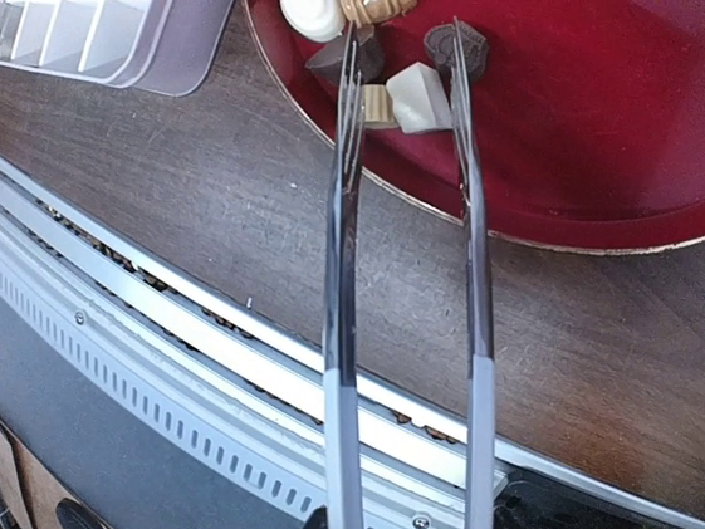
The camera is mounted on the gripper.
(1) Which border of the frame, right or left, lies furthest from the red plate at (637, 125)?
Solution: left
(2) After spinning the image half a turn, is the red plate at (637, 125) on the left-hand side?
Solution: yes
